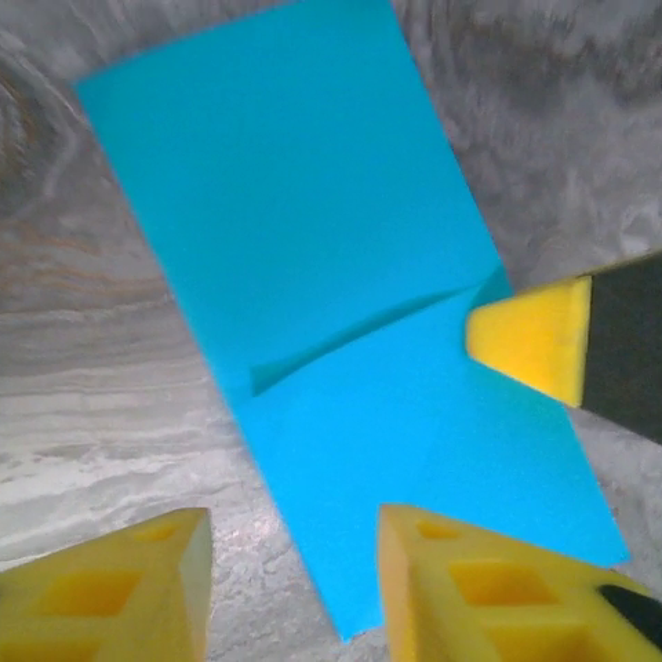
fingertip-to-thin cyan-blue paper sheet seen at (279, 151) lateral offset = 0.4 centimetres to the left
the thin cyan-blue paper sheet distance along gripper axis = 10.2 centimetres
